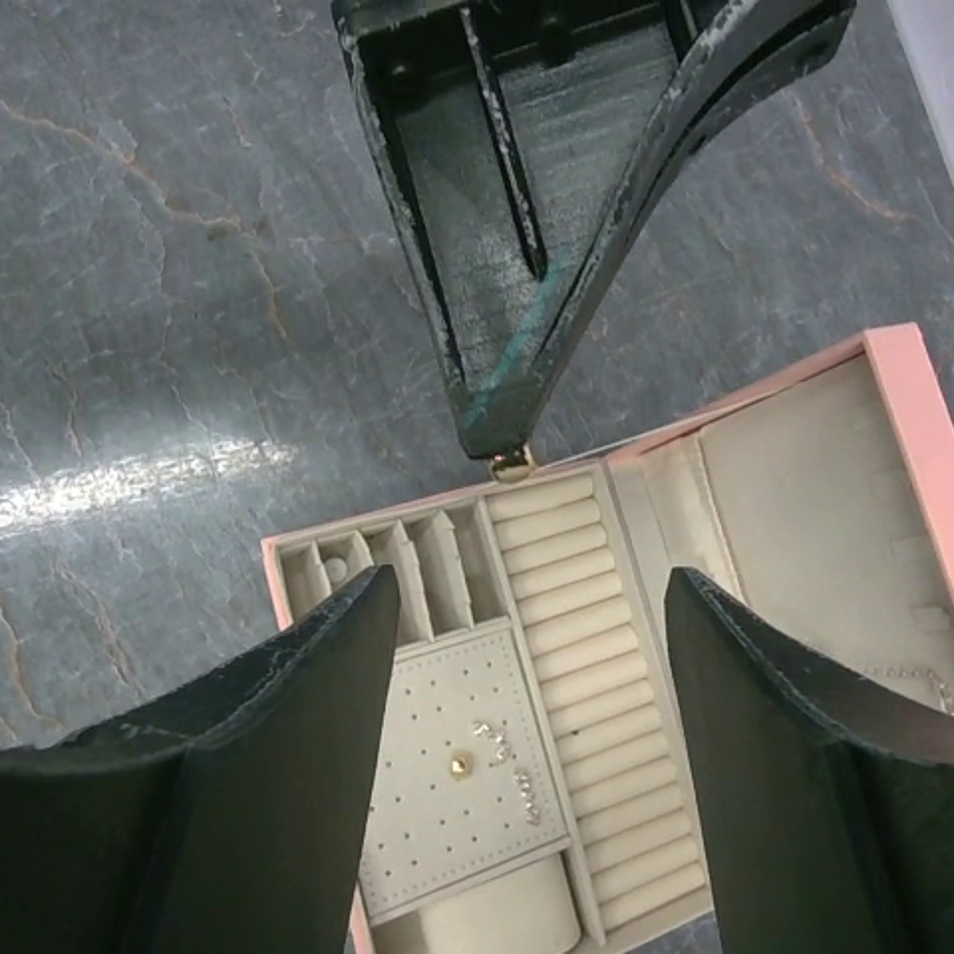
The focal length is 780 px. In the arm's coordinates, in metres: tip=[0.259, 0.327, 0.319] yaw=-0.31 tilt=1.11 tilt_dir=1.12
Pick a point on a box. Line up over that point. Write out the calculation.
Box: pixel (533, 823)
Spot straight below the gripper: (383, 634)
Offset right in the picture ≈ 0.065 m
Offset up in the picture ≈ -0.089 m
Picture right, in the arm's axes = (cos(yaw), sin(yaw)) = (cos(-0.31), sin(-0.31)) = (0.952, -0.305)
Picture up, in the arm's axes = (-sin(yaw), cos(yaw)) = (0.305, 0.952)
Move = offset right · picture right + offset up · picture up = 0.065 · (0.952, -0.305) + (-0.089) · (0.305, 0.952) = (0.035, -0.105) m
New position = tip + move = (0.259, 0.327) + (0.035, -0.105) = (0.294, 0.222) m
Distance to move = √(0.035² + (-0.105)²) = 0.111 m
Already lined up (within 0.02 m)? 0.111 ≥ 0.02, so no
